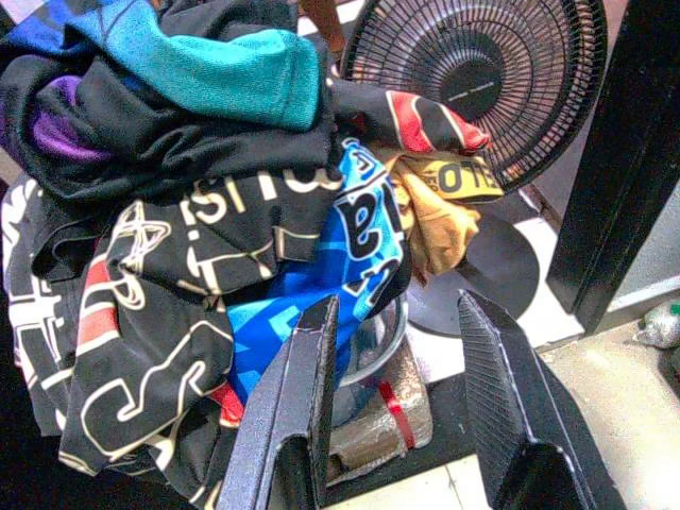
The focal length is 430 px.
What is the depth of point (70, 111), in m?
0.23
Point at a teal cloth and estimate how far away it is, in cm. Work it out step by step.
Pixel: (258, 77)
Edges: (89, 39), (318, 88)
Size in pixels = sqrt((318 - 89)^2 + (88 - 39)^2) = 234 px
True size: about 12.0 cm
Distance from the camera = focal length * true size / size in pixels = 430 * 12.0 / 234 = 22.1 cm
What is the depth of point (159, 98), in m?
0.22
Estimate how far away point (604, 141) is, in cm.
57.9
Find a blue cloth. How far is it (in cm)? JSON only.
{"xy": [359, 252], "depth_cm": 27.5}
